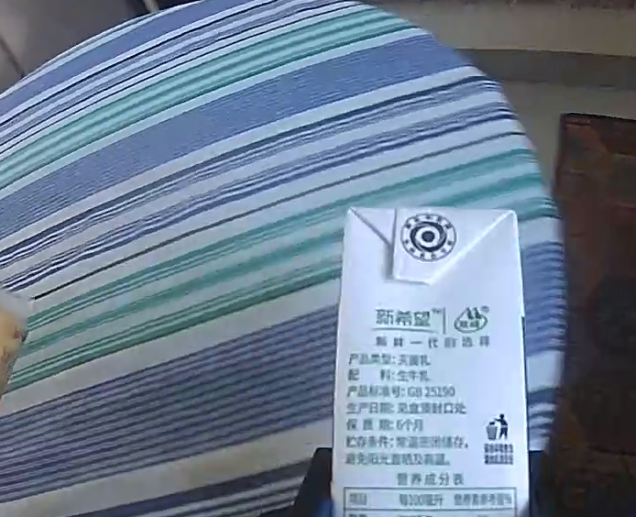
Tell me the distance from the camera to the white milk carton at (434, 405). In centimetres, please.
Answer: Approx. 11.0cm
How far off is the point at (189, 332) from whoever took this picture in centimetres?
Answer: Approx. 27.4cm
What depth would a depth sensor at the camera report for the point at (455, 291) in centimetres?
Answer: Approx. 12.0cm
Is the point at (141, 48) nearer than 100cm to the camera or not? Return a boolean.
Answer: True
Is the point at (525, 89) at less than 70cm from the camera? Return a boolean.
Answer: False
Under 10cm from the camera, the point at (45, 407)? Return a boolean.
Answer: False
